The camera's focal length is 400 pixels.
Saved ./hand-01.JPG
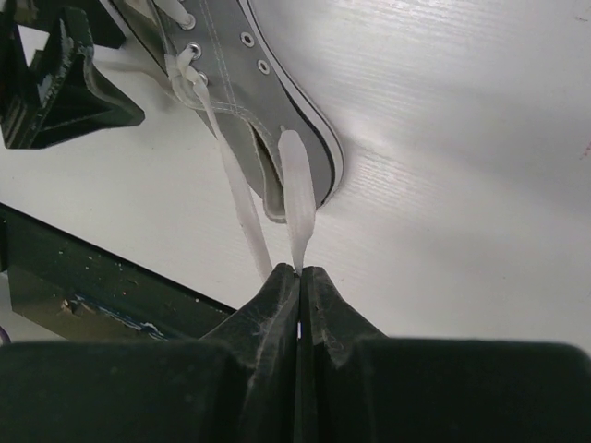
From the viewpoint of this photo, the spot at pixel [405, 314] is 294 millimeters away.
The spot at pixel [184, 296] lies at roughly 372 millimeters from the camera.
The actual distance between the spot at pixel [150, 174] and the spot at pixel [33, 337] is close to 302 millimeters.
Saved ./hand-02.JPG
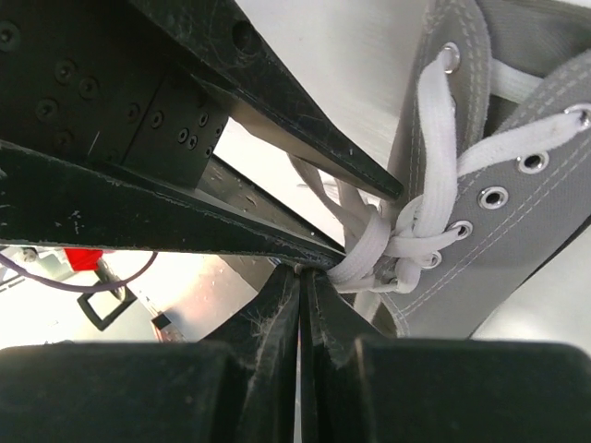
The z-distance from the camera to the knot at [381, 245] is 140 millimeters.
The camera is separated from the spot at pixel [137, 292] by 900 millimeters.
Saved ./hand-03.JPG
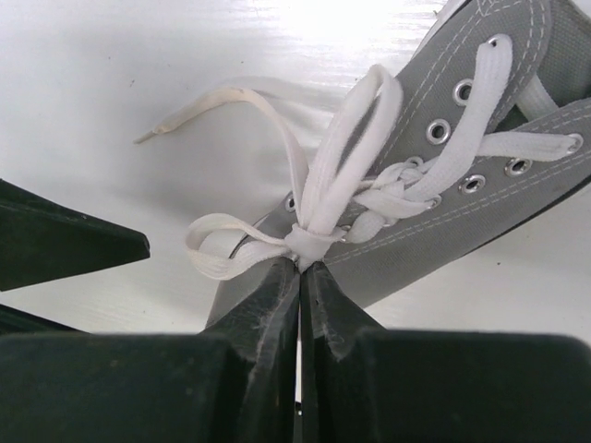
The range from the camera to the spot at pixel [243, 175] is 225 millimeters.
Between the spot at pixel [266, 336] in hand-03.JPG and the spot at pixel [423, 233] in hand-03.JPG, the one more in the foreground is the spot at pixel [266, 336] in hand-03.JPG.
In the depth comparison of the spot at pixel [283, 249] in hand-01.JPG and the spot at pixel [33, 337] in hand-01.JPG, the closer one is the spot at pixel [283, 249] in hand-01.JPG.
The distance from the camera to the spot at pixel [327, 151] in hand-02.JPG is 126 millimeters.
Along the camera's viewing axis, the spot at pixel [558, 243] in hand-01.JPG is 238 millimeters out.
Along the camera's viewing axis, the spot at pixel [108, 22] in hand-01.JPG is 275 millimeters out.
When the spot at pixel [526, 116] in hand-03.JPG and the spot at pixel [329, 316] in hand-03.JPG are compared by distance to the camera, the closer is the spot at pixel [329, 316] in hand-03.JPG.
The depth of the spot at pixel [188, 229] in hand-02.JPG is 112 millimeters.
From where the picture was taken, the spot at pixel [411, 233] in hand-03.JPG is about 155 millimeters away.
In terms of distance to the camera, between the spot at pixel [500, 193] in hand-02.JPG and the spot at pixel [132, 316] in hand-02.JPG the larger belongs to the spot at pixel [132, 316] in hand-02.JPG.
